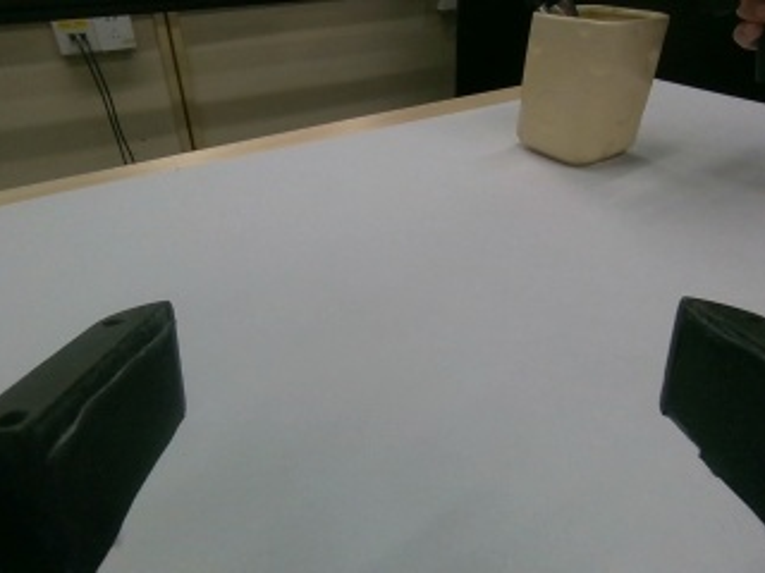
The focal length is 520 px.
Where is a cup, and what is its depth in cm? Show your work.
Pixel: (594, 51)
Endpoints: (523, 73), (646, 93)
Span in pixels = √((646 − 523)² + (93 − 73)²) = 125 px
Real span ≈ 9.5 cm
Distance = focal length × real span ÷ span in pixels = 520 × 9.5 ÷ 125 = 39.5 cm
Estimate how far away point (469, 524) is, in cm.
17.3
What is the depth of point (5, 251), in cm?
31.9
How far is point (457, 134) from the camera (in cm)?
48.4
